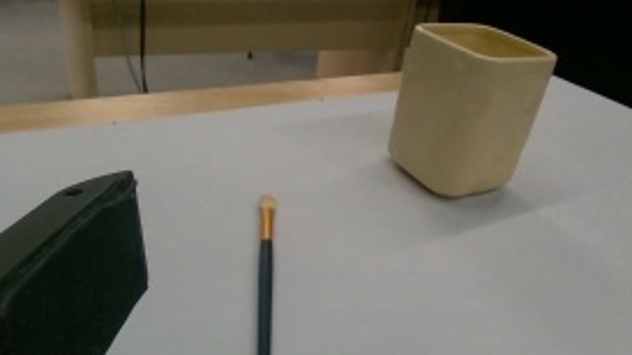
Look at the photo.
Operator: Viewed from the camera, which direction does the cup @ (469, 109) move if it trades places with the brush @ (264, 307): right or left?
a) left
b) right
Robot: a
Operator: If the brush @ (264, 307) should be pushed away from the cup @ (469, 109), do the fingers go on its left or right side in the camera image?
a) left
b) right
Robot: b
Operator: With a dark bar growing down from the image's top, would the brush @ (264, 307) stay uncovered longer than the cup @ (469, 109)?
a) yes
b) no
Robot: a
